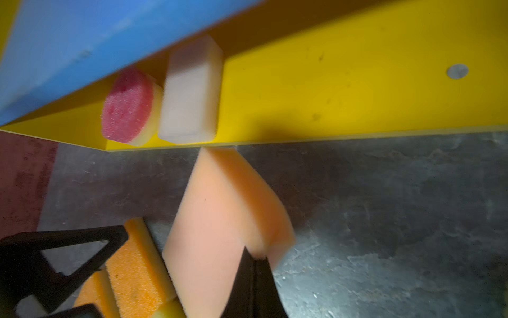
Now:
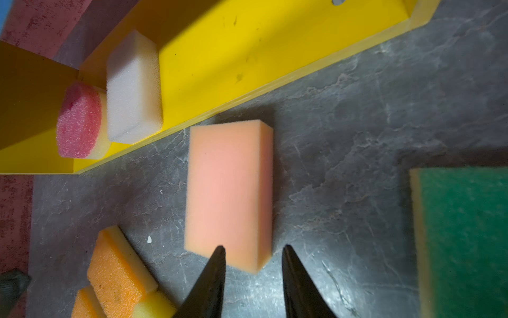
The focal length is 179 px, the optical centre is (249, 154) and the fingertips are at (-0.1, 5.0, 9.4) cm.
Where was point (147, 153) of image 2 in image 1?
[189, 156]
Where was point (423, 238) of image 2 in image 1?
out of view
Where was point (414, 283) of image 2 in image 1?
out of view
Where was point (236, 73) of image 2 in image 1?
[312, 111]
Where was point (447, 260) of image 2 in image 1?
out of view
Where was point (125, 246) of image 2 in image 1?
[149, 244]
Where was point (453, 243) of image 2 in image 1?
out of view
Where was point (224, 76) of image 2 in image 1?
[298, 110]
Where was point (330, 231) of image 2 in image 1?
[391, 311]
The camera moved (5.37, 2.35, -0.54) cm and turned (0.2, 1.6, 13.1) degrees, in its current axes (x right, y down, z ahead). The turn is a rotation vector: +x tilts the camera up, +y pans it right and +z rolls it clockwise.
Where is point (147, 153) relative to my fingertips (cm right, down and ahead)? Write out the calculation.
Same point in image 1: (189, 156)
Lens distortion: small
Corrected for the turn = (189, 156) rotated by (-0.2, -1.6, -13.1) degrees = (186, 171)
Disparity in x = 186 - 147 = 39 px
Pixels from centre = 186 - 249 = -63 px
Depth = (focal length · move right - pixels from centre · move ahead) / disparity = (179 · 5.37 - (-63) · (-0.54)) / 39 = (961.23 - 34.02) / 39 = 927.21 / 39 = 23.8 cm
Right of the camera ≈ -13.7 cm
Down from the camera ≈ -0.2 cm
From the fingertips = (right, down, depth) - fingertips = (-13.7, -0.2, 23.8) - (-0.1, 5.0, 9.4) = (-13.6, -5.2, 14.4) cm
Is that point where the fingertips would close? no
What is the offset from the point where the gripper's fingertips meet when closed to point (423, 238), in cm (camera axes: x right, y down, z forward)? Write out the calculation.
Same point in image 1: out of view, so can't triangulate
Depth ≈ 9.1 cm
Right of the camera ≈ 8.9 cm
Down from the camera ≈ 4.0 cm
From the fingertips = (right, down, depth) - fingertips = (8.9, 4.0, 9.1) - (-0.1, 5.0, 9.4) = (9.0, -1.0, -0.3) cm
Is that point where the fingertips would close? no
